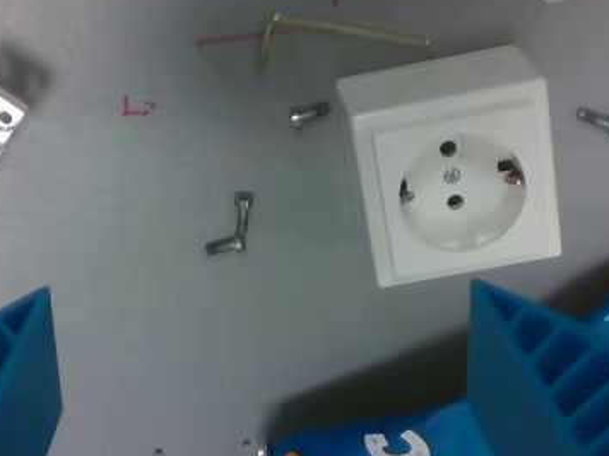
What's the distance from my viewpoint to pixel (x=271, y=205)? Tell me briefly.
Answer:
Roughly 41.6 centimeters.
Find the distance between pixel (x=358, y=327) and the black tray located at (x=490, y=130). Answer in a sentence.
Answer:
I can't spot any black tray.
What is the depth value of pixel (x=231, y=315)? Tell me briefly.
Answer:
Depth: 43.5 centimeters.
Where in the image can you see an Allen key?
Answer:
(x=342, y=29)
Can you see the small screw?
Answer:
yes
